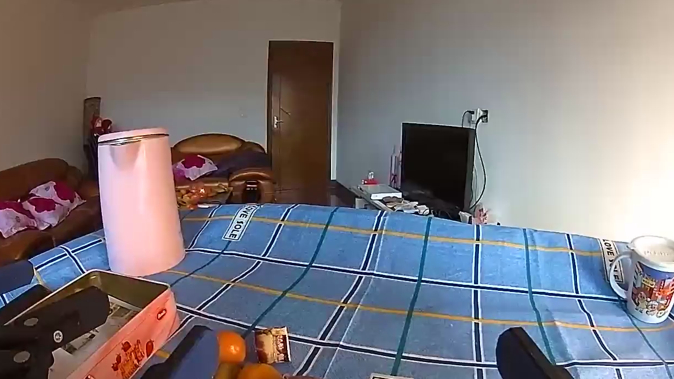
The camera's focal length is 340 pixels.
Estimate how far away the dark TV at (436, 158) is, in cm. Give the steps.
True span ≈ 44.1 cm
Endpoints: (434, 200), (439, 125)
Apparent span = √((439 − 434)² + (200 − 125)²) = 75 px
Distance = focal length × true span ÷ apparent span = 340 × 44.1 ÷ 75 = 199.9 cm
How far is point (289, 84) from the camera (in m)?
4.119
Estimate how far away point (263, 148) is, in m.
3.865
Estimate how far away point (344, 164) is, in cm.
428.8
